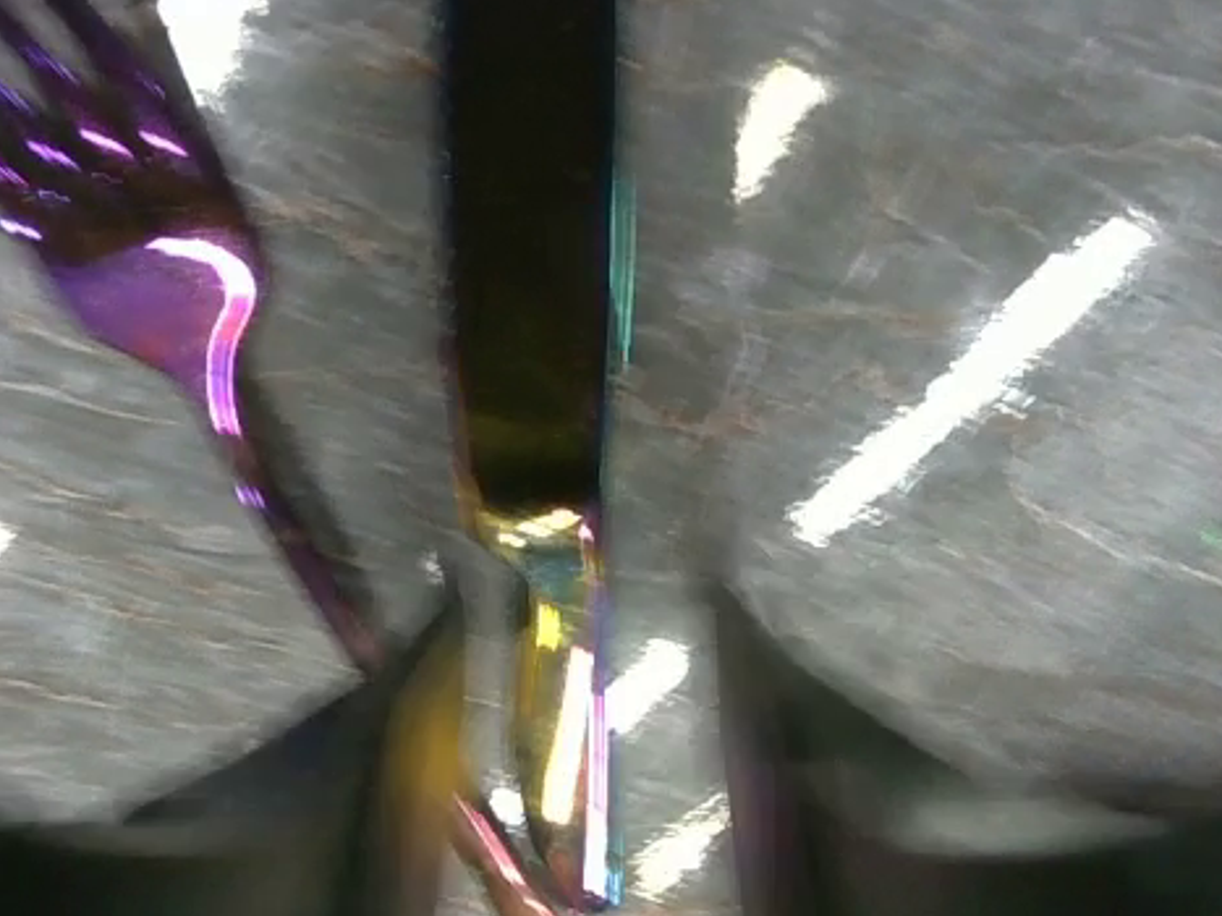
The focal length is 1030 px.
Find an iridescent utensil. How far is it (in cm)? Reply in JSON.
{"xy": [527, 30], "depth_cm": 9.9}
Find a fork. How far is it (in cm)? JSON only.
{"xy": [98, 168], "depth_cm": 10.5}
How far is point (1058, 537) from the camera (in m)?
0.151
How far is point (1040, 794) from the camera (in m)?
0.196
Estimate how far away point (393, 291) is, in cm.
11.6
